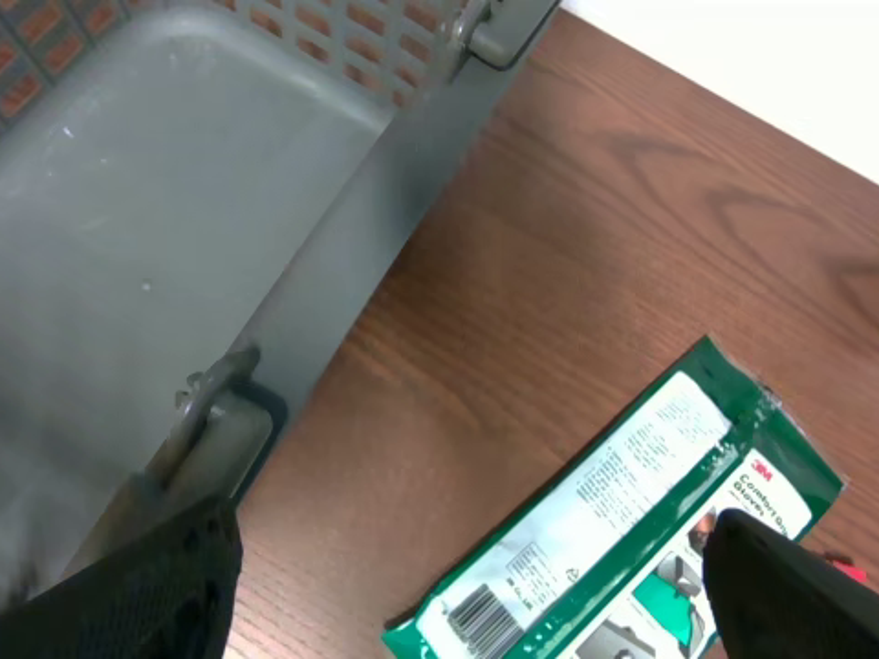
From the hand camera's perspective, the green packet is offset from the gripper centerline by 8.7in down.
The camera is separated from the green packet by 14.0in.
The green packet lies to the gripper's right.
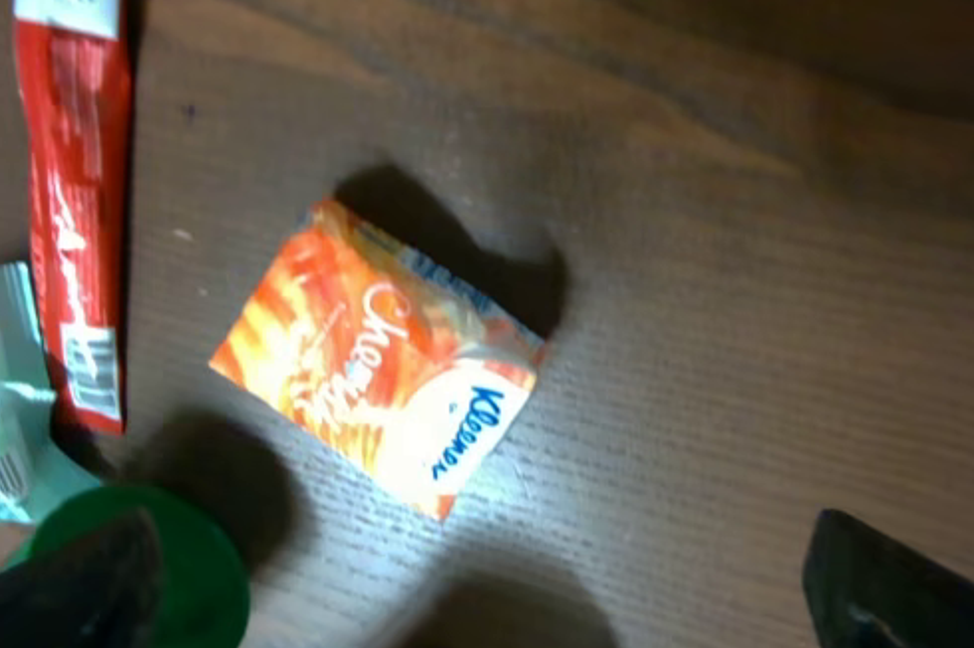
From the hand camera's perspective, the glossy red stick sachet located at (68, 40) is offset from the gripper centerline by 2.8in up.
The camera is separated from the orange carton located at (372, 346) by 6.0in.
The orange carton lies to the gripper's left.
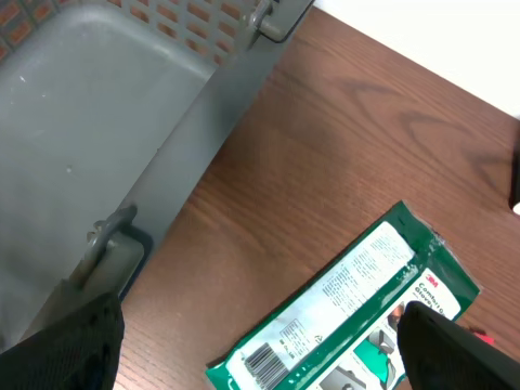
From the hand camera's perspective, the green packet is offset from the gripper centerline by 8.8in down.
The camera is separated from the green packet by 14.0in.
The green packet lies to the gripper's right.
